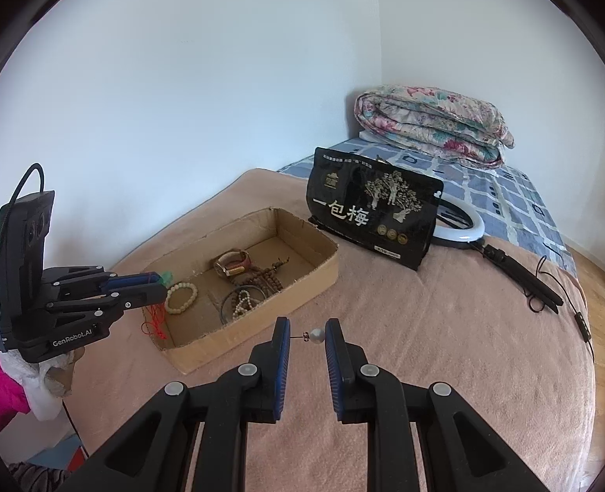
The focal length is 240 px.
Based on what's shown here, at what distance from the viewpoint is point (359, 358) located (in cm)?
8.6

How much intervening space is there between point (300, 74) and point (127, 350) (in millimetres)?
904

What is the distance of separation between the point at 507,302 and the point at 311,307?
335mm

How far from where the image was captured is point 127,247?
1.461 ft

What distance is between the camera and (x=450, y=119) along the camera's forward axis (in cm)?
77.6

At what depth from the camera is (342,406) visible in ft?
0.210

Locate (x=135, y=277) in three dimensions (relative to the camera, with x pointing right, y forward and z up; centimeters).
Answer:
(-15.0, 17.6, -2.6)

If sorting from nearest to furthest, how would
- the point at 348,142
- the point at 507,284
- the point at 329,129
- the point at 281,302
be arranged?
1. the point at 281,302
2. the point at 507,284
3. the point at 329,129
4. the point at 348,142

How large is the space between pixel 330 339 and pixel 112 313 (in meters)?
0.152

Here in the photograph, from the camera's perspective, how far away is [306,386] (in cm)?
23.1

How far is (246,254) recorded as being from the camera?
37.2 cm

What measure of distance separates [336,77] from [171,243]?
0.932m

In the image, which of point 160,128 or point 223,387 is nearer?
point 223,387

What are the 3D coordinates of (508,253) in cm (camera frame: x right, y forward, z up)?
(42.9, 36.6, -0.7)

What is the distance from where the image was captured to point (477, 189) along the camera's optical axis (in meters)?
0.665

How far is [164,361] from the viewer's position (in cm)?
25.3

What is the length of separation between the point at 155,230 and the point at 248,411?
1.827 ft

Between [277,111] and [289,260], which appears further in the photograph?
[277,111]

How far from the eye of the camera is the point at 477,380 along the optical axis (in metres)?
0.202

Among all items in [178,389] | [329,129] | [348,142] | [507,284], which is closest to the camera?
[178,389]

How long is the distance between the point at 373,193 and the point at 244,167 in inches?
17.17

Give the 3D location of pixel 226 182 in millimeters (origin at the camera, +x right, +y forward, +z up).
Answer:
(-212, 633, 180)

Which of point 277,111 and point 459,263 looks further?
point 277,111
